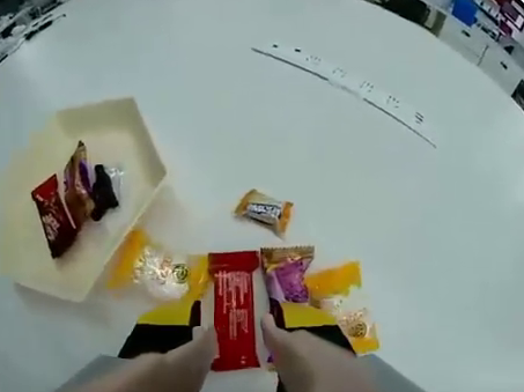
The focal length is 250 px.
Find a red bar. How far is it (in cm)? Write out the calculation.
Location: (235, 323)
Endpoints: (214, 311), (254, 310)
Apparent size = sqrt((254 - 214)^2 + (311 - 310)^2) = 40 px
Real size: about 2.6 cm
Distance = focal length * real size / apparent size = 250 * 2.6 / 40 = 16.2 cm
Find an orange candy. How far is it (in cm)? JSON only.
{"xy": [264, 208], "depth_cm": 18.9}
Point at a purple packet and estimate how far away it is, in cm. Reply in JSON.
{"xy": [287, 274], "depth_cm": 15.9}
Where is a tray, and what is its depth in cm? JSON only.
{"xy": [24, 230], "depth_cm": 18.2}
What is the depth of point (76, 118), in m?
0.225
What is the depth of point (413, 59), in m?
0.340
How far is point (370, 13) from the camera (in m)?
0.460
